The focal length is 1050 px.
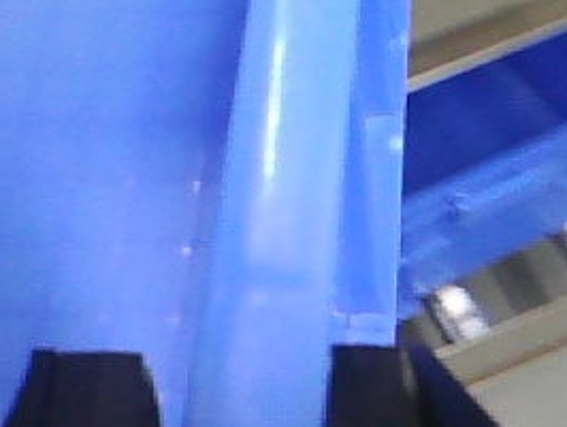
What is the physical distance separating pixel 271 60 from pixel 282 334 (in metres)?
0.031

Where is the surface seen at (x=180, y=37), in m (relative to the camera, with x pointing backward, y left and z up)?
(-0.348, 0.034, 0.059)

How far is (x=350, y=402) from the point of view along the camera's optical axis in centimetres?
10.4

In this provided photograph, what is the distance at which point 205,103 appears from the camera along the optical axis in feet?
1.107

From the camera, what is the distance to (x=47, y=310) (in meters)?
0.300

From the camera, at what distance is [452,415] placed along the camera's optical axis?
98 millimetres

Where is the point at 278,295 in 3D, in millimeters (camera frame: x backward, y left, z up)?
(-114, 1, -9)

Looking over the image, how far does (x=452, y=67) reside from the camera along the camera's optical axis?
570 mm

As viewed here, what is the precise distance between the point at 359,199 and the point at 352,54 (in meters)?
0.057

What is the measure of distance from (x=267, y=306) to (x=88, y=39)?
0.249 metres

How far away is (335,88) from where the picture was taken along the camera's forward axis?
0.385 feet

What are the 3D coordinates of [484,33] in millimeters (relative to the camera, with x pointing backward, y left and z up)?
(-563, -106, 96)

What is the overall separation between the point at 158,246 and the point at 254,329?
210 millimetres

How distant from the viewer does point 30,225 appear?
0.314m

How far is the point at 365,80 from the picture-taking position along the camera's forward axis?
180mm

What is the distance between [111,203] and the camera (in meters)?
0.322
